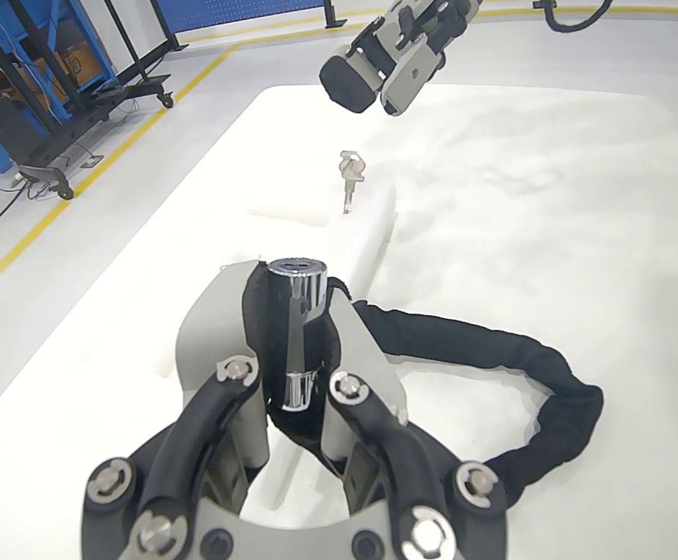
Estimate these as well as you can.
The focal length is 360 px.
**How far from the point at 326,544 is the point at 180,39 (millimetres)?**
3933 mm.

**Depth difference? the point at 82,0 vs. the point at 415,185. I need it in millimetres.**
1824 mm.

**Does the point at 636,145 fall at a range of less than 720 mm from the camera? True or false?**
True.

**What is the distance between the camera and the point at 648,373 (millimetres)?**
267 mm.

